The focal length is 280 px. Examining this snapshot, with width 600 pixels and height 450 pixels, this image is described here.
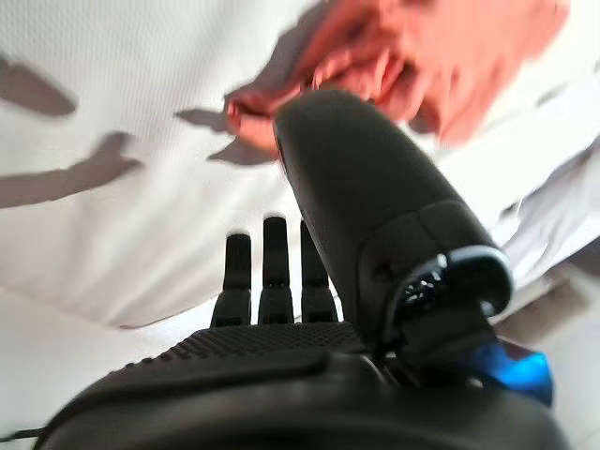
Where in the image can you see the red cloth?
(422, 56)

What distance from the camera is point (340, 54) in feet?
0.772
